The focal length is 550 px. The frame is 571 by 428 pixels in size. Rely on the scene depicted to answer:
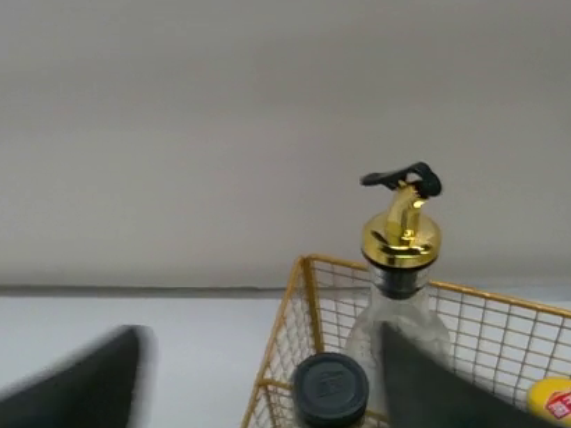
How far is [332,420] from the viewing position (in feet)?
0.651

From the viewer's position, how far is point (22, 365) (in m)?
0.604

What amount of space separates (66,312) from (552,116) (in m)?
0.569

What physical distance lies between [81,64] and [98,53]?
0.022m

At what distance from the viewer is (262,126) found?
533mm

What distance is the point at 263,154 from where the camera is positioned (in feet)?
1.809

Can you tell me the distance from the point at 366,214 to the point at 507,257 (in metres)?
0.162

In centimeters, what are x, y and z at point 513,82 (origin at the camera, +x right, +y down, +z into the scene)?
(19.2, -11.0, 47.7)

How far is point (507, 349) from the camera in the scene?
0.540 m

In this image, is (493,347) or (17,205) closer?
(493,347)

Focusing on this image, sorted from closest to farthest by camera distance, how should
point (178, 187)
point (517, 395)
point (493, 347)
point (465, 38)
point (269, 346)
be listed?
1. point (269, 346)
2. point (465, 38)
3. point (517, 395)
4. point (493, 347)
5. point (178, 187)

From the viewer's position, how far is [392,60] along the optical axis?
0.479 meters

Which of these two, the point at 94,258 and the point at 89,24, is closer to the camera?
the point at 89,24

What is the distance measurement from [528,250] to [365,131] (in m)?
0.225

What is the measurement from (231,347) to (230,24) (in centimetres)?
32.2

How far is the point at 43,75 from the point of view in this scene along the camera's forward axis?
526 mm

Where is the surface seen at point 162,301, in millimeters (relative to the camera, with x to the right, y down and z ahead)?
(-148, 106, 655)

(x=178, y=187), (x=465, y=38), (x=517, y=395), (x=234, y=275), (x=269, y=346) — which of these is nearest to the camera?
(x=269, y=346)

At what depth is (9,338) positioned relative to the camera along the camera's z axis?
0.640 m

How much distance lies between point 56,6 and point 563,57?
0.425 m

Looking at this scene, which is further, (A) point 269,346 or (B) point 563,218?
(B) point 563,218

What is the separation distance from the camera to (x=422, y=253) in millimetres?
234

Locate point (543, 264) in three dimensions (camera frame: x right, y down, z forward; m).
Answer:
(0.280, 0.055, 0.595)
